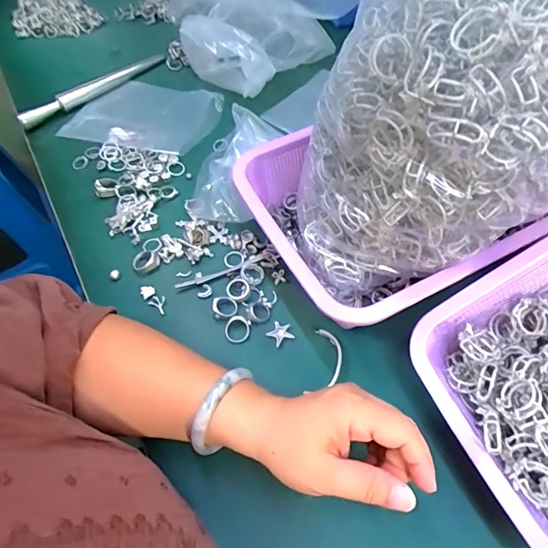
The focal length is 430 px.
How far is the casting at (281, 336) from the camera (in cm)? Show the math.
Endpoints: (267, 336), (290, 324)
Physical size ≈ 2.5 cm
Size in the image = √((290 - 267)² + (336 - 324)²) = 26 px
Depth = focal length × physical size / size in the image = 430 × 2.5 / 26 = 41.3 cm
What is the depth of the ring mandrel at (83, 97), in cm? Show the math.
Endpoints: (20, 123), (164, 54)
Physical size ≈ 23.1 cm
Size in the image = √((164 - 20)² + (123 - 54)²) = 160 px
Depth = focal length × physical size / size in the image = 430 × 23.1 / 160 = 62.1 cm
